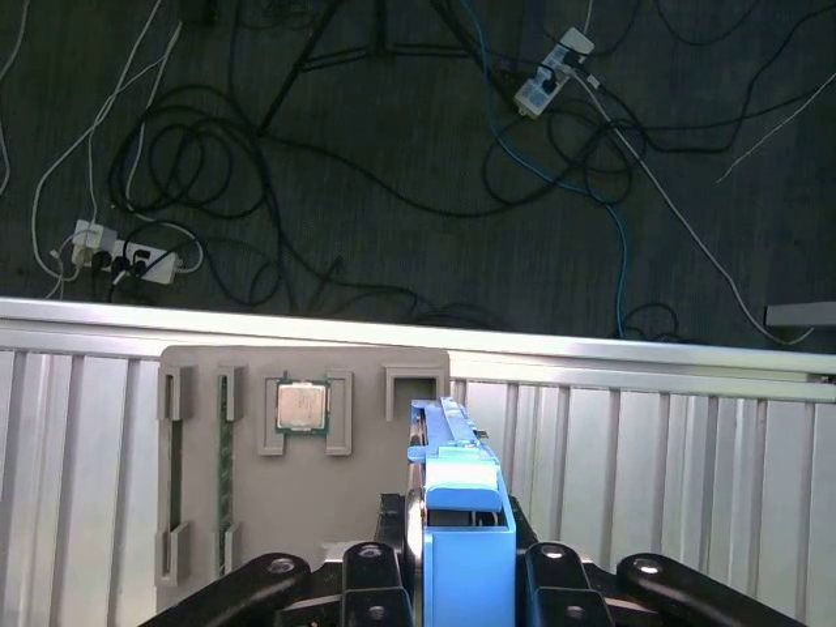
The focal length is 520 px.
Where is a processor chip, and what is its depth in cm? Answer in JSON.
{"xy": [301, 401], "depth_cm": 35.4}
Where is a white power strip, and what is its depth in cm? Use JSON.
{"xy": [532, 97], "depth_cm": 122.7}
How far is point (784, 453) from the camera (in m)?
0.394
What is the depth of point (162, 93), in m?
1.201
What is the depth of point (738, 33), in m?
1.268
